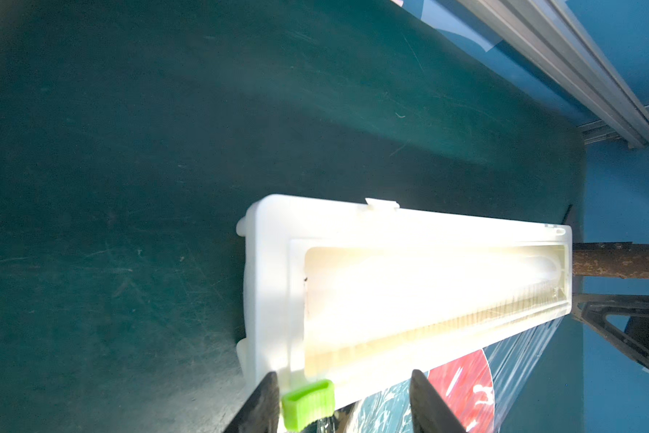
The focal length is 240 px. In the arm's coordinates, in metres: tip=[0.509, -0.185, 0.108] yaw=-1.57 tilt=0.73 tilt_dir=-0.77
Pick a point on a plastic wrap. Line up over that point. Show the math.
Plastic wrap: at (478, 388)
Where the gripper would land: (276, 310)
Offset right in the image: about 0.219 m
Offset up in the image: about -0.107 m
Image right, in the arm's axes = (cos(yaw), sin(yaw)) = (cos(-1.57), sin(-1.57)) = (0.001, -1.000)
Image up, in the arm's axes = (-sin(yaw), cos(yaw)) = (1.000, 0.001)
Move = offset right * image right + offset up * image up = 0.219 * (0.001, -1.000) + (-0.107) * (1.000, 0.001) = (-0.107, -0.219) m
Target = tip + move = (0.509, -0.185) + (-0.107, -0.219) = (0.402, -0.404) m
Distance to move = sqrt((-0.107)^2 + (-0.219)^2) = 0.244 m
Lined up already (within 0.02 m)? 0.244 >= 0.02, so no
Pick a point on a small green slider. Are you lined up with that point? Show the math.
Small green slider: at (309, 403)
Where the gripper would land: (276, 310)
Offset right in the image: about -0.009 m (measured in the arm's xy plane; from this camera angle, the point appears right of the landing spot)
Offset up in the image: about -0.016 m
Image right, in the arm's axes = (cos(yaw), sin(yaw)) = (cos(-1.57), sin(-1.57)) = (0.001, -1.000)
Image up, in the arm's axes = (-sin(yaw), cos(yaw)) = (1.000, 0.001)
Move = offset right * image right + offset up * image up = -0.009 * (0.001, -1.000) + (-0.016) * (1.000, 0.001) = (-0.016, 0.009) m
Target = tip + move = (0.509, -0.185) + (-0.016, 0.009) = (0.493, -0.176) m
Distance to move = sqrt((-0.016)^2 + 0.009^2) = 0.018 m
Lined up (within 0.02 m)? 0.018 < 0.02, so yes
